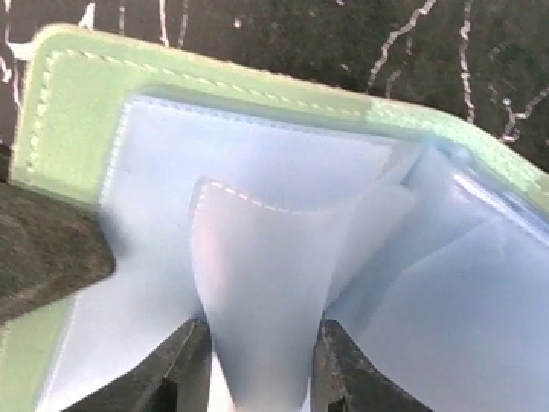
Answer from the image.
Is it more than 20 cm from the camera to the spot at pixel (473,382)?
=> no
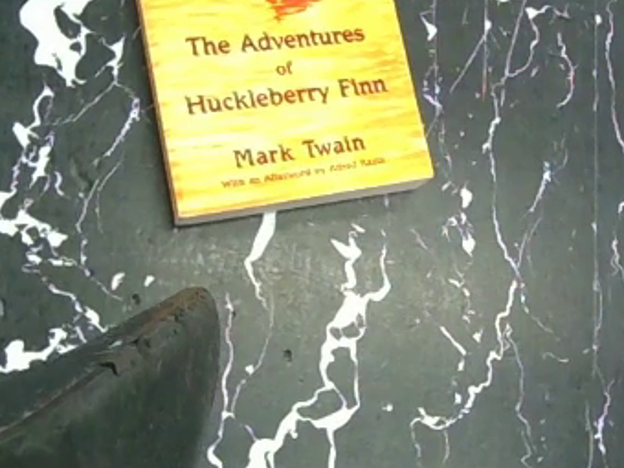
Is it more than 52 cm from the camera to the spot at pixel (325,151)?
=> no
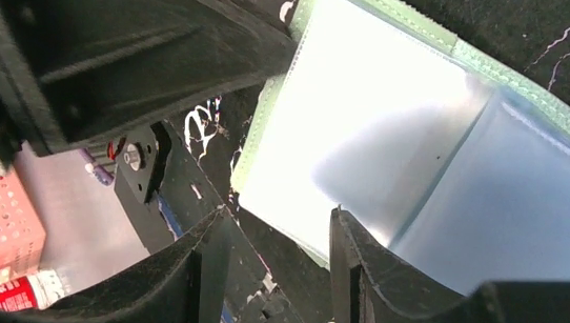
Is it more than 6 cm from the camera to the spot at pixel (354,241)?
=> yes
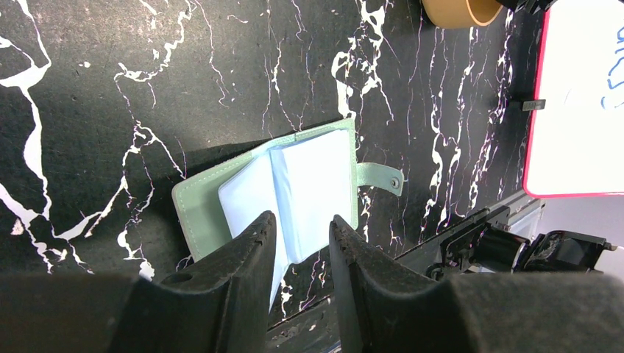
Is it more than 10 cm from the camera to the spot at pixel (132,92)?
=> yes
